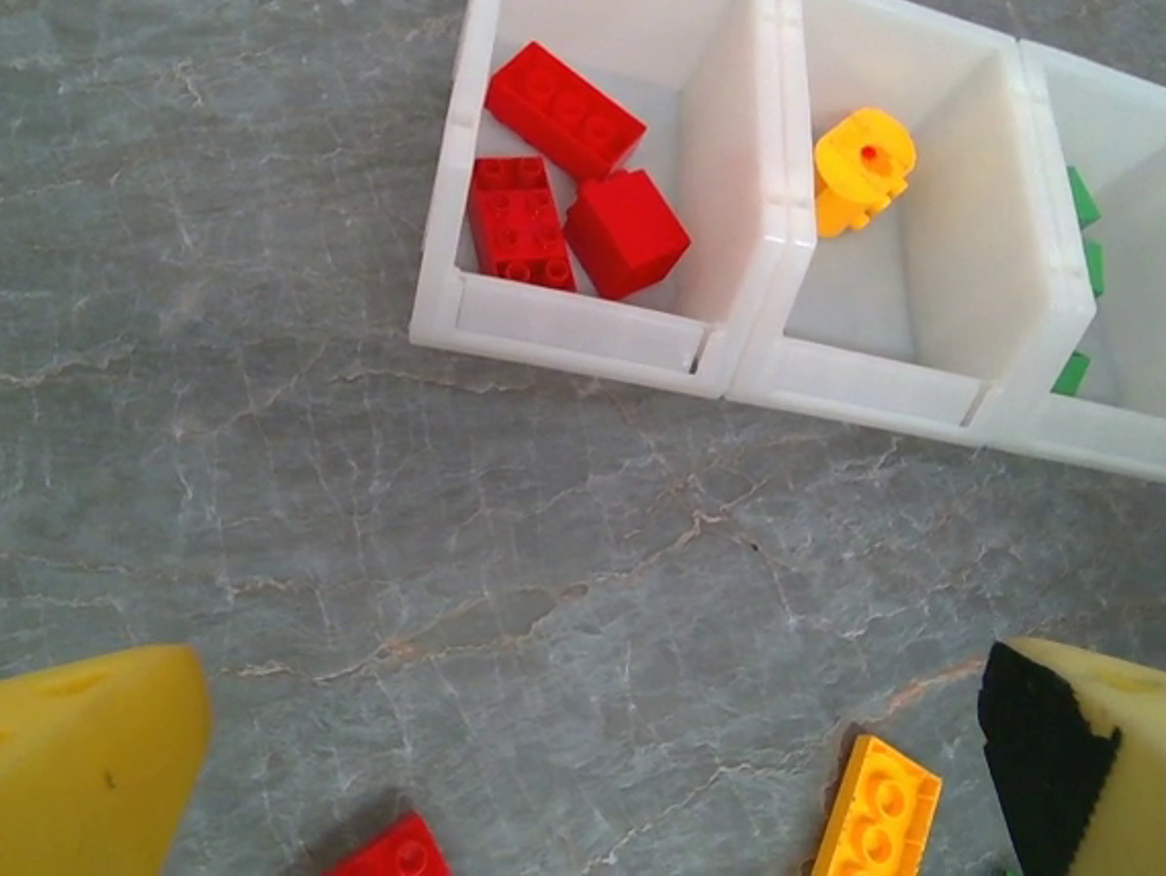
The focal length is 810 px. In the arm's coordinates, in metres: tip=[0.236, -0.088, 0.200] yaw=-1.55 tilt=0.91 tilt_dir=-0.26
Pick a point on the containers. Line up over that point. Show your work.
Containers: pixel (581, 334)
Going straight down, the gripper lands at: (399, 717)
Offset right in the picture ~ 0.050 m
Offset up in the picture ~ 0.124 m
Picture right, in the arm's axes = (cos(yaw), sin(yaw)) = (cos(-1.55), sin(-1.55)) = (0.021, -1.000)
Picture up, in the arm's axes = (-sin(yaw), cos(yaw)) = (1.000, 0.021)
Move = offset right * picture right + offset up * picture up = 0.050 * (0.021, -1.000) + 0.124 * (1.000, 0.021) = (0.125, -0.047) m
Target = tip + move = (0.236, -0.088) + (0.125, -0.047) = (0.361, -0.135) m
Distance to move = sqrt(0.125**2 + (-0.047)**2) = 0.134 m
Lined up already (within 0.02 m)? 0.134 >= 0.02, so no
